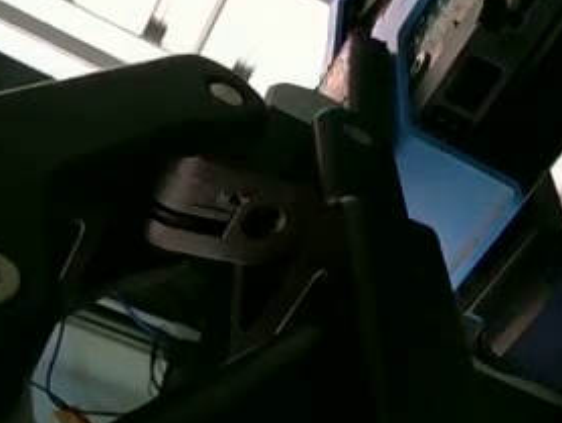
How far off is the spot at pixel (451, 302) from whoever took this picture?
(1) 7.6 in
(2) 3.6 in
2
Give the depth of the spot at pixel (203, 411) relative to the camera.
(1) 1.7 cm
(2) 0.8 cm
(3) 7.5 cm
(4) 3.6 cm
3
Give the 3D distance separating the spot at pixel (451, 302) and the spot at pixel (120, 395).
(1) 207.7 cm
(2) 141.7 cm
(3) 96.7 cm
2
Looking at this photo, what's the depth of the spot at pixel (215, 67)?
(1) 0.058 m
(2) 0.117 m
2
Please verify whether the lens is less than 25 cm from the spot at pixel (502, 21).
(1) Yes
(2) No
1
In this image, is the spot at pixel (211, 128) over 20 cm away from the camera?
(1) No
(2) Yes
1
